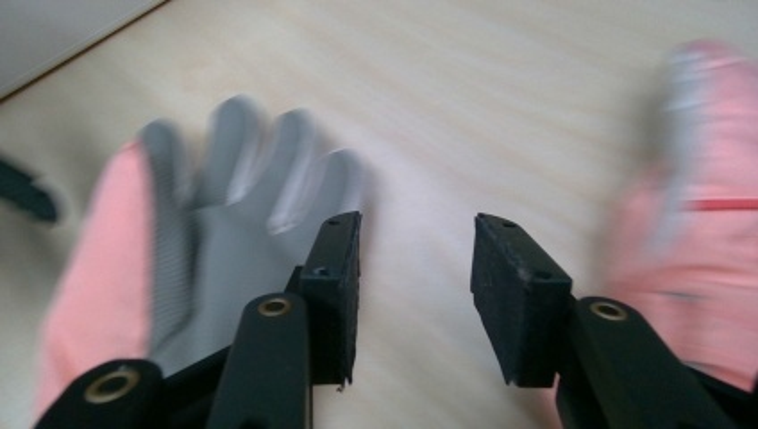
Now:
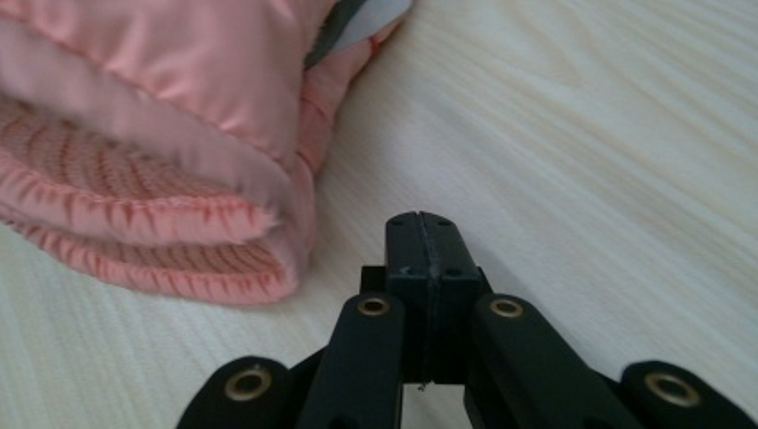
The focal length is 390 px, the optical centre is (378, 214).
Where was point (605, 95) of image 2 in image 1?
hidden
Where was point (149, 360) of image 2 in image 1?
out of view
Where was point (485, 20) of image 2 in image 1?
[424, 278]
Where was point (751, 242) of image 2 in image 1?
out of view
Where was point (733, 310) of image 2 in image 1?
out of view
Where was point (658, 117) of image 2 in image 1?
hidden
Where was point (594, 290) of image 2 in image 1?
out of view
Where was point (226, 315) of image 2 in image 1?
out of view
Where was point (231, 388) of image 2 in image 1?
on the gripper
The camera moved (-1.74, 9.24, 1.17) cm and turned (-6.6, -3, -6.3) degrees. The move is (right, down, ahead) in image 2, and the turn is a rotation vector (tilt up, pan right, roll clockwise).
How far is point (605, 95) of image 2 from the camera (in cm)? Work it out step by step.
In image 1: hidden, so can't triangulate
Depth by eye ≈ 14.2 cm
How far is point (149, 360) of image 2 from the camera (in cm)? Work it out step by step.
In image 1: out of view, so can't triangulate
Depth by eye ≈ 12.4 cm
